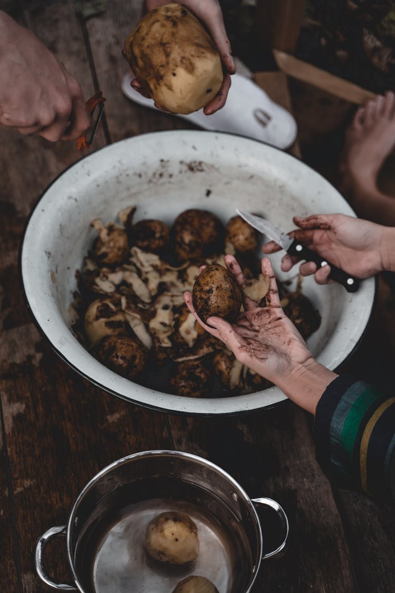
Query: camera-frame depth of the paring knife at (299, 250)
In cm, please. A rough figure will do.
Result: 92 centimetres
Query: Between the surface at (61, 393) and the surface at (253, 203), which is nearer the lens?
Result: the surface at (61, 393)
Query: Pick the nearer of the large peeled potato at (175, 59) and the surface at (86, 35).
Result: the large peeled potato at (175, 59)
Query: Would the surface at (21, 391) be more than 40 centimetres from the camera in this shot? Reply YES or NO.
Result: YES
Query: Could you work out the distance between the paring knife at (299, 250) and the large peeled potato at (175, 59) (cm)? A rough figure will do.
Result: 30 centimetres
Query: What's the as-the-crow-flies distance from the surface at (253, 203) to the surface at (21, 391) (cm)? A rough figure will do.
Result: 43 centimetres
